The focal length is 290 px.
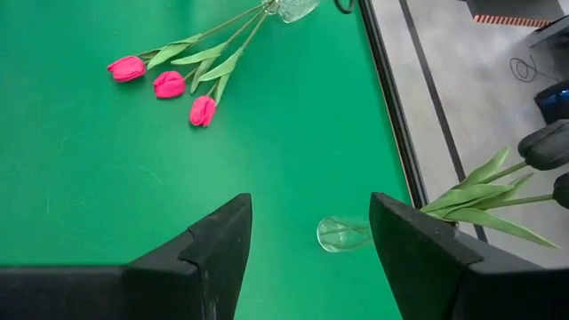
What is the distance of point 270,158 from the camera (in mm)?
469

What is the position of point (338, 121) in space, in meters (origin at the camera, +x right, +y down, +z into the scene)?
(0.102, -0.068, 0.536)

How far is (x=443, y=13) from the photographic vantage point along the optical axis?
2.212 meters

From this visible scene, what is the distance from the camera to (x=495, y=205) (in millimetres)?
263

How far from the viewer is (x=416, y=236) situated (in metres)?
0.077

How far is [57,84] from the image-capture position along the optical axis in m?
0.400

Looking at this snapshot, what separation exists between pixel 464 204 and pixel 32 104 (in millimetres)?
540

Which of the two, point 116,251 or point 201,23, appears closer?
point 116,251

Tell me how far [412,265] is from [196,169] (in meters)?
0.383

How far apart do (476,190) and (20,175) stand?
521 mm

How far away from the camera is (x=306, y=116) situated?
0.516 m

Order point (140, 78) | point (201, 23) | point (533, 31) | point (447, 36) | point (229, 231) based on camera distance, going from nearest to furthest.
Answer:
point (229, 231) → point (140, 78) → point (201, 23) → point (447, 36) → point (533, 31)

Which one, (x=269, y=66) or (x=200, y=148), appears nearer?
(x=200, y=148)

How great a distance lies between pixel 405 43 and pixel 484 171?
6.410 feet

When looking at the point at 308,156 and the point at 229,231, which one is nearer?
the point at 229,231

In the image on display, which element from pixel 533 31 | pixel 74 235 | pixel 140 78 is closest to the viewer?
pixel 74 235

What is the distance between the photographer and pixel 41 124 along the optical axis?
1.243 ft

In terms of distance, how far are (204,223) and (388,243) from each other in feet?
0.192

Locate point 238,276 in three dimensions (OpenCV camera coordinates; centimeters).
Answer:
(-1.3, 3.6, 8.6)

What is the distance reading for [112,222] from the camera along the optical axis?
1.213 feet

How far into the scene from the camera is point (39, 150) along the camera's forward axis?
1.210ft

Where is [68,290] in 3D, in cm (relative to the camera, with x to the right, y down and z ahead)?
(-2.6, 1.6, 3.5)

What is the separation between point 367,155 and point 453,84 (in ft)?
6.098
